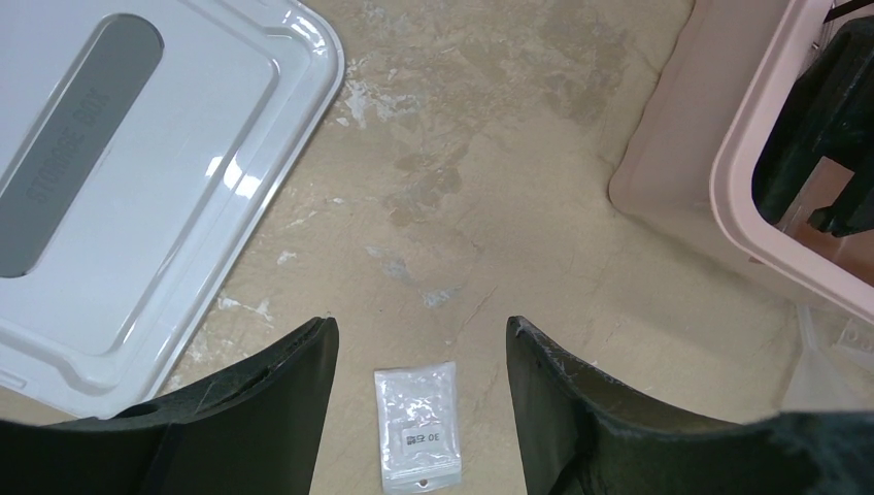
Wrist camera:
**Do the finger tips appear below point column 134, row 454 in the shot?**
No

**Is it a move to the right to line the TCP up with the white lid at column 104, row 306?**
No

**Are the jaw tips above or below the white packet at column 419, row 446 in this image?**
Above

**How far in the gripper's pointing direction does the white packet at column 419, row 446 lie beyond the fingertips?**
~1.2 inches

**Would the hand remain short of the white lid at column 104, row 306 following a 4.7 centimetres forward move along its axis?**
Yes

